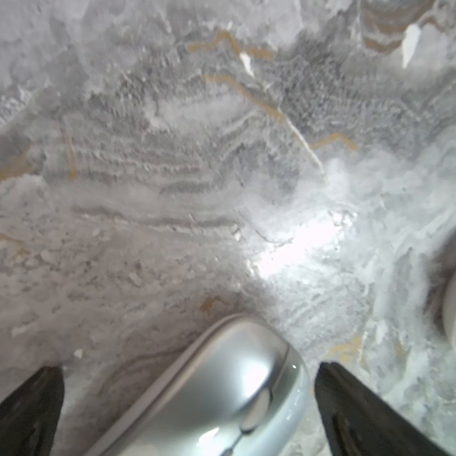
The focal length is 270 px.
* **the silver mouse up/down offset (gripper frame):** 5 mm down
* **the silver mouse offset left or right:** 12 mm right
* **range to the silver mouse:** 91 mm
